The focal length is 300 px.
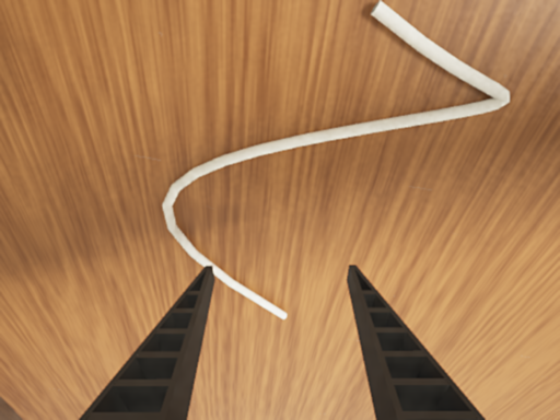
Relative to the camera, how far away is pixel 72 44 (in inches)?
5.59

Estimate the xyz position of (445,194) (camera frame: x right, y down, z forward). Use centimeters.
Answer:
(10.0, -1.0, 18.0)

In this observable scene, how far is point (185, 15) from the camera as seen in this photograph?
0.133 metres

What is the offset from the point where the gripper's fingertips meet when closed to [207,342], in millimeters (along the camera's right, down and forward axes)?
(-70, 97, 143)

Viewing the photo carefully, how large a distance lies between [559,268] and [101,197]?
0.316 m

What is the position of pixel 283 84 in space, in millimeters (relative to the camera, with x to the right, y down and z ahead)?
(2, -62, 148)

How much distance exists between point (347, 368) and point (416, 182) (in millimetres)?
216

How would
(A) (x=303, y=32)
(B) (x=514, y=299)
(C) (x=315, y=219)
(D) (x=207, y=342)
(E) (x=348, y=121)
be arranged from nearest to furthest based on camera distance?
(A) (x=303, y=32) < (E) (x=348, y=121) < (C) (x=315, y=219) < (B) (x=514, y=299) < (D) (x=207, y=342)

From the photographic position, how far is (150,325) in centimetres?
27.3

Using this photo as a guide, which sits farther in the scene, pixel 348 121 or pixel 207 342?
pixel 207 342

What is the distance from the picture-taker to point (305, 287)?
234mm

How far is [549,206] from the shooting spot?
0.596ft

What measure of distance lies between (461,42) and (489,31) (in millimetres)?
12

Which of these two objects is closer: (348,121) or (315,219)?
(348,121)

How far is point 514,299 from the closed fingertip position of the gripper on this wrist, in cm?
20.5

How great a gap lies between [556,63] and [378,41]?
8.3 cm

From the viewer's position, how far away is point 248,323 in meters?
0.265

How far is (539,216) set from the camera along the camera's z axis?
186 millimetres

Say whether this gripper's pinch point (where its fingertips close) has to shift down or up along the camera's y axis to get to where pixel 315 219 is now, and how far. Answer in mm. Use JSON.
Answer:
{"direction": "up", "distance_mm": 24}

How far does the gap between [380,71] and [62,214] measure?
0.705 ft

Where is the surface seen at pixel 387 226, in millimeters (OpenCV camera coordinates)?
(71, 11, 196)

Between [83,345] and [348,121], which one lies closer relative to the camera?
[348,121]

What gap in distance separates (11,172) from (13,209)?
32mm

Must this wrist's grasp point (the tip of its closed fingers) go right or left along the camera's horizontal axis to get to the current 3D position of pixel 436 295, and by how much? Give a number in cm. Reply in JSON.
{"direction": "right", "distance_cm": 12.2}

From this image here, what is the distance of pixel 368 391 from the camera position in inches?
12.88

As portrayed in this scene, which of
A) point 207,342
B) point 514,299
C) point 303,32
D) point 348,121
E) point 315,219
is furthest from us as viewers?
point 207,342

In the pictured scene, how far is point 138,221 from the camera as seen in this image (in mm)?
203
